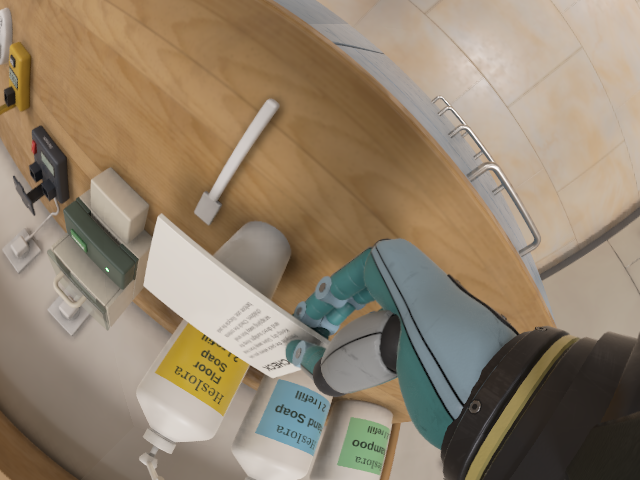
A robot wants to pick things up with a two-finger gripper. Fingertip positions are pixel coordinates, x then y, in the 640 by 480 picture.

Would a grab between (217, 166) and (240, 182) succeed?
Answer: Yes

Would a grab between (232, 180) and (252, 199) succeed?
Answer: No

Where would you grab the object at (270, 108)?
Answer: [[216, 157], [245, 181]]

